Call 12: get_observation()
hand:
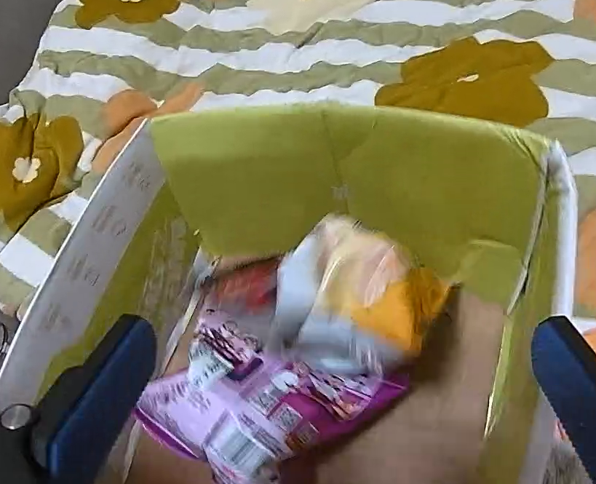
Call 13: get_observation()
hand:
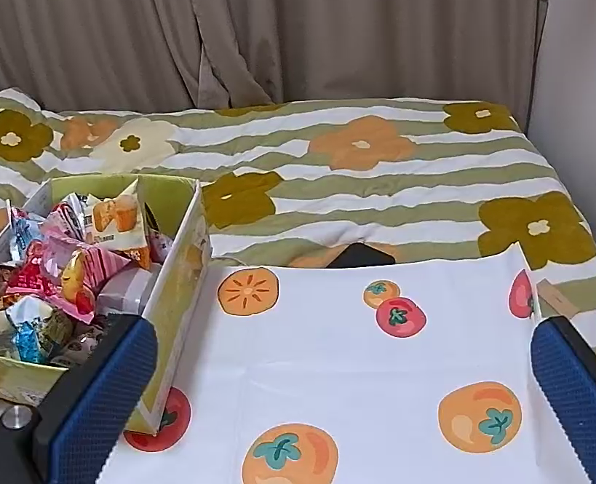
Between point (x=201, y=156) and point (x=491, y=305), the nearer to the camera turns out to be point (x=491, y=305).
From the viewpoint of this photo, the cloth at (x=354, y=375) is 46.1cm away.
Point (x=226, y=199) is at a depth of 104.7cm.
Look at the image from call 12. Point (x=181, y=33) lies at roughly 87.4cm from the camera.
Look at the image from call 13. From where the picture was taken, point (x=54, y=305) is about 39.9cm away.
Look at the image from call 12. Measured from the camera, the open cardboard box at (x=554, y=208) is 16.2cm away.
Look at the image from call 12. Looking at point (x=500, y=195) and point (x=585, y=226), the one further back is point (x=585, y=226).
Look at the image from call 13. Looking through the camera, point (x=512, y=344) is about 45.5cm away.
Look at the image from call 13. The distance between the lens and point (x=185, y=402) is 45.0cm.
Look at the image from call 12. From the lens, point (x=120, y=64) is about 80.5cm away.
